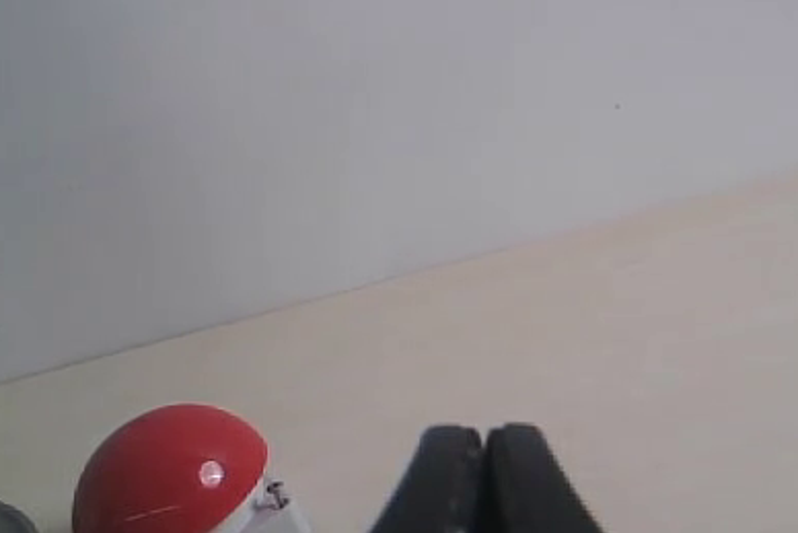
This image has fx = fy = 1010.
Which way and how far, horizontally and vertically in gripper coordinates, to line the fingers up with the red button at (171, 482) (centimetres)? 13.1 centimetres to the left, 18.8 centimetres down
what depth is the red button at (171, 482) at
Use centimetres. 44.1 centimetres
